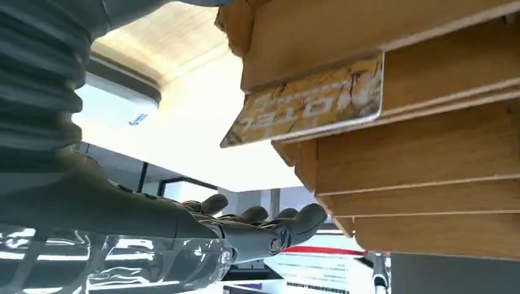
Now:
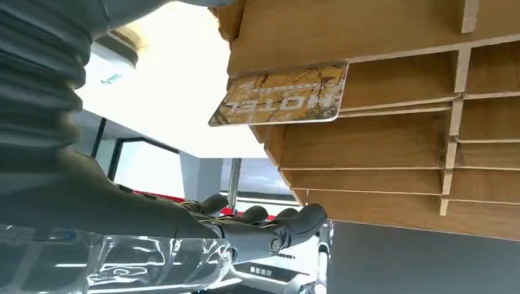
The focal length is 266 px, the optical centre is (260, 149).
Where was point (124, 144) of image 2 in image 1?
[167, 184]
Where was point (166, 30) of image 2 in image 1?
[184, 64]
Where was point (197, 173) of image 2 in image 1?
[236, 208]
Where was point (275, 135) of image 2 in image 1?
[306, 155]
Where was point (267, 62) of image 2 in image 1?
[284, 69]
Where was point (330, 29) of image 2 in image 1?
[355, 18]
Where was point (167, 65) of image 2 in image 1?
[190, 100]
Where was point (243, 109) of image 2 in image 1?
[259, 124]
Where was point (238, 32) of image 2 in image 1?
[249, 46]
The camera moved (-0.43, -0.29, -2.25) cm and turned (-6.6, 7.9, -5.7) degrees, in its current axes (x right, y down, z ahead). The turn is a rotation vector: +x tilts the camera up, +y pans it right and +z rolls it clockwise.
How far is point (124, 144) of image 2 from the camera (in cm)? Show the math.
In image 1: (167, 184)
Lens distortion: small
Corrected for the turn = (167, 184) rotated by (6.6, -7.9, 5.7) degrees = (123, 143)
Parallax in x = 123 - 124 = -1 px, too small to triangulate
Estimated depth ≈ 361.9 cm
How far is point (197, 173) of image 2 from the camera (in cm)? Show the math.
In image 1: (236, 208)
Lens distortion: small
Corrected for the turn = (236, 208) rotated by (6.6, -7.9, 5.7) degrees = (195, 173)
Parallax in x = 195 - 197 = -2 px, too small to triangulate
Estimated depth ≈ 144.6 cm
